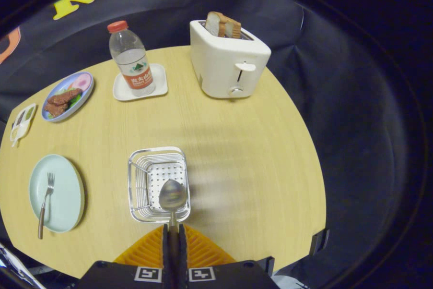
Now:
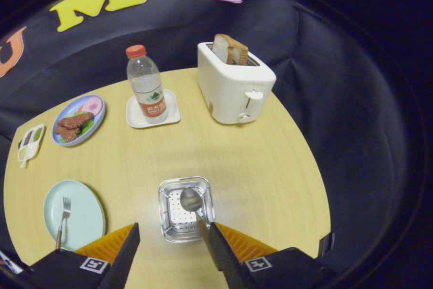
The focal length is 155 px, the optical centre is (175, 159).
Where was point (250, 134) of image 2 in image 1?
[243, 110]
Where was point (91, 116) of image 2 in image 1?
[80, 92]
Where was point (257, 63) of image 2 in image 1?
[251, 38]
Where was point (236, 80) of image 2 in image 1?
[225, 51]
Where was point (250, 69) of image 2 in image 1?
[243, 43]
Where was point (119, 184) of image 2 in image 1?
[100, 158]
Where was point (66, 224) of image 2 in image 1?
[50, 201]
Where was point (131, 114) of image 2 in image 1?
[118, 87]
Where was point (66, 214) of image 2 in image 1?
[50, 190]
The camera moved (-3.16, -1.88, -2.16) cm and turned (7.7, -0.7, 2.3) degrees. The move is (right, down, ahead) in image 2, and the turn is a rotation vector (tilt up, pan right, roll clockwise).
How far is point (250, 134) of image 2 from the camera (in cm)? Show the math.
Same point in image 1: (243, 110)
Lens distortion: too large to triangulate
Depth by eye: about 35.0 cm
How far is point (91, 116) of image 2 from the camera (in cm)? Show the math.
Same point in image 1: (80, 92)
Lens distortion: too large to triangulate
Depth by eye: about 39.7 cm
